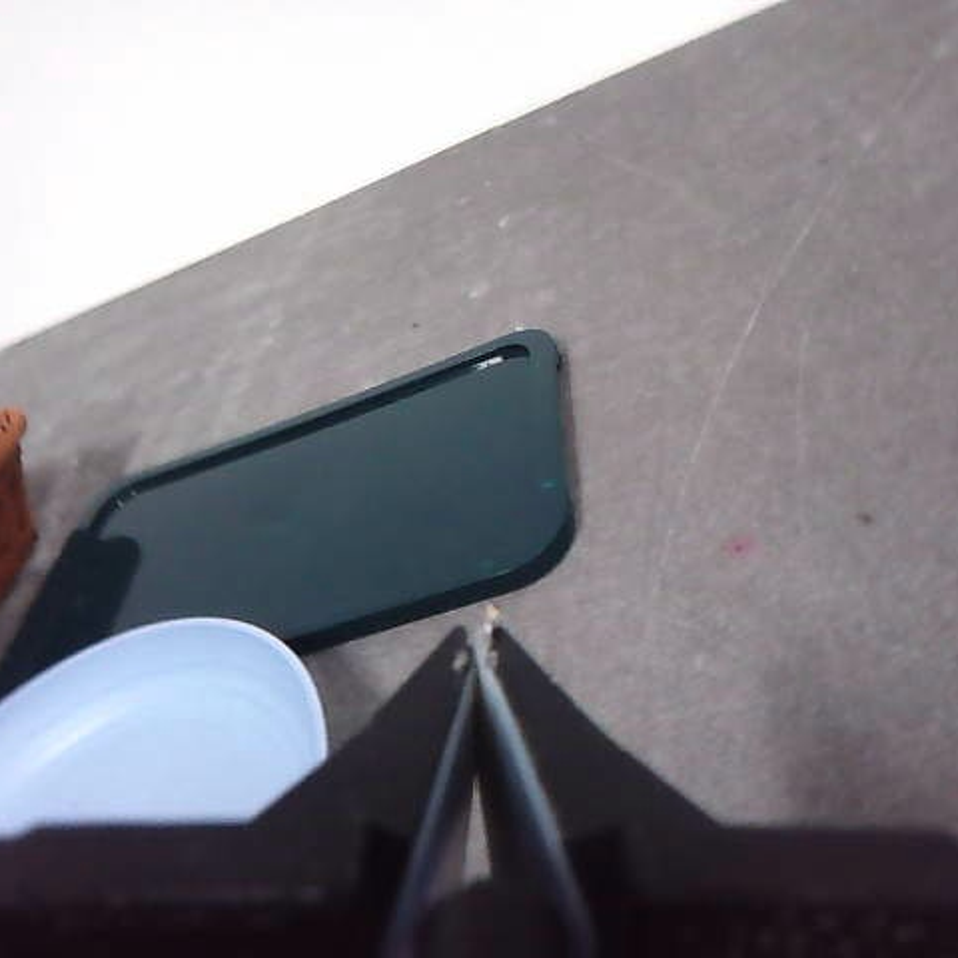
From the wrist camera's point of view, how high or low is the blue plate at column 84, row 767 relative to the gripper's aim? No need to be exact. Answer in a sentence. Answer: Move 15cm down.
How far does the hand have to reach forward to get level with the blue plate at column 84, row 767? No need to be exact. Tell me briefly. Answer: 16cm more.
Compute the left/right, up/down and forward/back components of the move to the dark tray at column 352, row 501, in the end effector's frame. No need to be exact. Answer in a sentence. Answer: You'd move 5cm to the left, 8cm down and 25cm forward.
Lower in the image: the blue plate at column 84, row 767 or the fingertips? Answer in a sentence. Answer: The blue plate at column 84, row 767 is lower in the image.
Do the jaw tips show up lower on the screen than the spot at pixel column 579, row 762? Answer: No.
